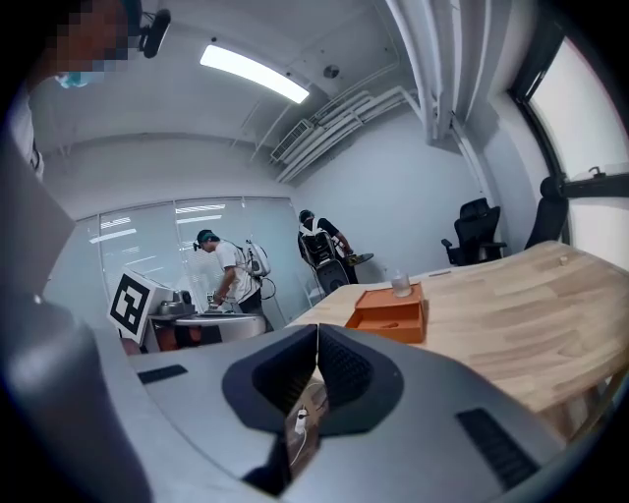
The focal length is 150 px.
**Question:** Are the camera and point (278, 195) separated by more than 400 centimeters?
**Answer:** no

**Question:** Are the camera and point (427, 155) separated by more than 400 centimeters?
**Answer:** no

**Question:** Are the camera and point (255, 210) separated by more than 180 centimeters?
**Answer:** yes

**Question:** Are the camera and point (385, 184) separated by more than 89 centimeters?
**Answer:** yes

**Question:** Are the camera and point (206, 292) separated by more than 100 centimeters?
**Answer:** yes

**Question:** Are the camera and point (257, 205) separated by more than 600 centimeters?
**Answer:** no

